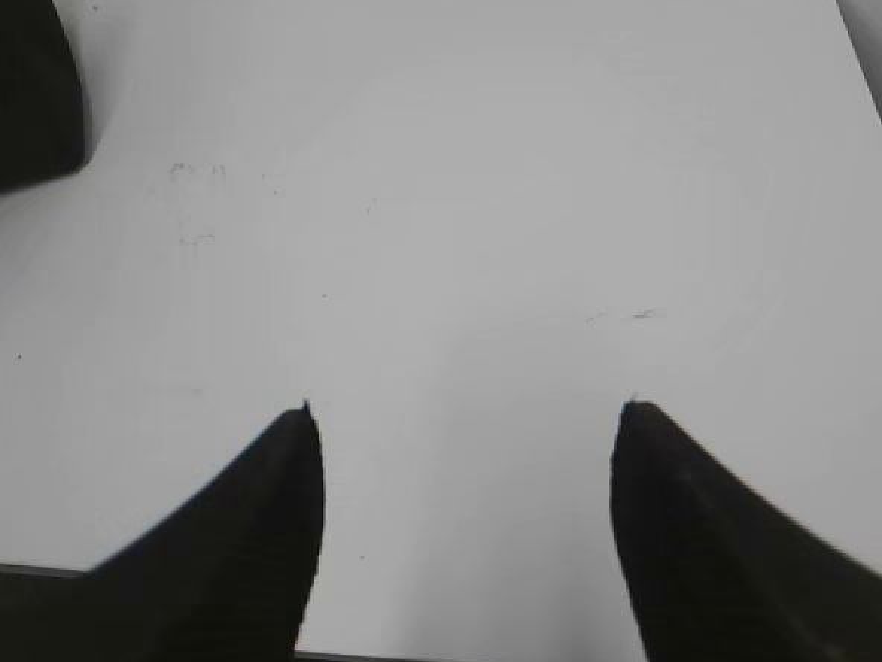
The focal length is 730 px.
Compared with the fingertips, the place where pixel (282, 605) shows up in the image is lower.
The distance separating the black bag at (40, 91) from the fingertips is 390 mm.
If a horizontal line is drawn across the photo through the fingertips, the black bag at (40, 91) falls above it.
